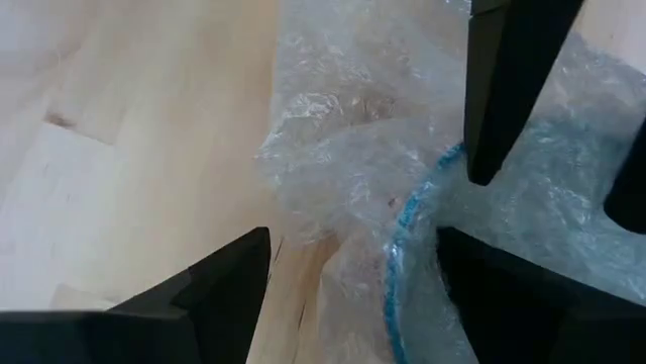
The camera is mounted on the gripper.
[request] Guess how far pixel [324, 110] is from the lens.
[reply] 0.180 m
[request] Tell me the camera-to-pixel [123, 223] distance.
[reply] 0.172 m
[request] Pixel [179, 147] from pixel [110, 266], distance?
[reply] 0.072 m
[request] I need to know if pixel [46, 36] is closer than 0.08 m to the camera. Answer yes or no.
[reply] No
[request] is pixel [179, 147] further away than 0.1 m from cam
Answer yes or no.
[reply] Yes
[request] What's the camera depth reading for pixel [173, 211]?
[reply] 0.175 m
